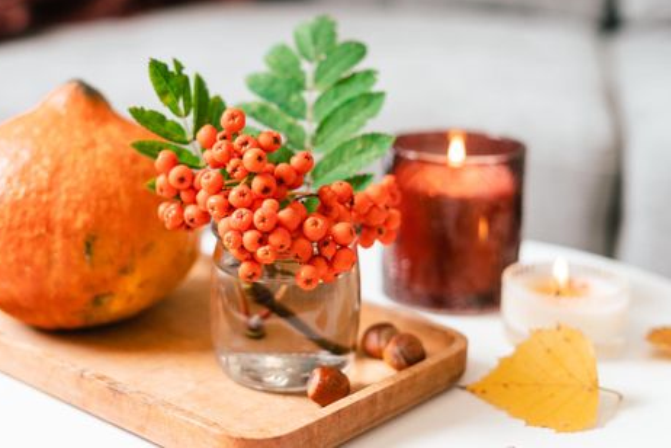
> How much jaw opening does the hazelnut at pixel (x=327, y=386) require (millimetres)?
21 millimetres
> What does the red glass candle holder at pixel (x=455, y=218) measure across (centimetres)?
7 centimetres
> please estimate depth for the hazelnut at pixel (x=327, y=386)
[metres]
0.81 metres
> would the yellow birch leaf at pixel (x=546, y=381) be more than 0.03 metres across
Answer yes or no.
Yes
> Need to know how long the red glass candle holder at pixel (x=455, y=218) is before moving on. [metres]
0.11 metres
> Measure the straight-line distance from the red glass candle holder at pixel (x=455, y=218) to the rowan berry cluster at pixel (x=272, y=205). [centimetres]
24 centimetres
